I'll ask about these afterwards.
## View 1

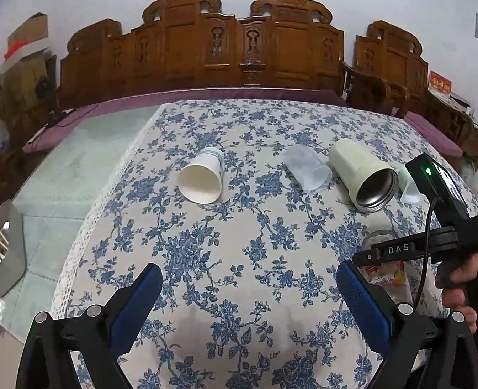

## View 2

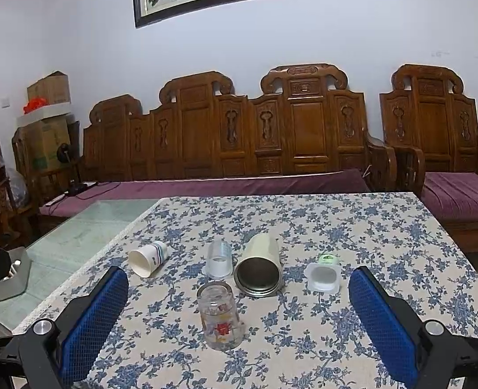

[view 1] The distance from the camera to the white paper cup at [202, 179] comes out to 12.8in.
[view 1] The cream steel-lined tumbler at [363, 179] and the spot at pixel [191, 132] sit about 16.2in from each other.
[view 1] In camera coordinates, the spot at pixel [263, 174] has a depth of 15.9in.
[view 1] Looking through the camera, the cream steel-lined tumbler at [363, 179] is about 11.3in away.
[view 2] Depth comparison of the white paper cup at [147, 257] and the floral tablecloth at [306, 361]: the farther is the white paper cup.
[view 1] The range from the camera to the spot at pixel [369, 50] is 41.8in.
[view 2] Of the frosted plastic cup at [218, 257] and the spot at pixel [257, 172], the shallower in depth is the frosted plastic cup at [218, 257].
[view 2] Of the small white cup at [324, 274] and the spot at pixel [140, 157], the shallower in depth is the small white cup at [324, 274].
